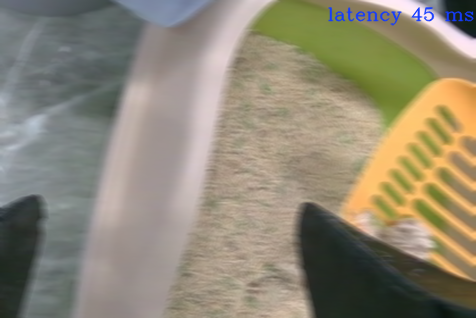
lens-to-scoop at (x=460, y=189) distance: 23.6 cm.
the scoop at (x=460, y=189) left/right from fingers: Right 15.2 cm.
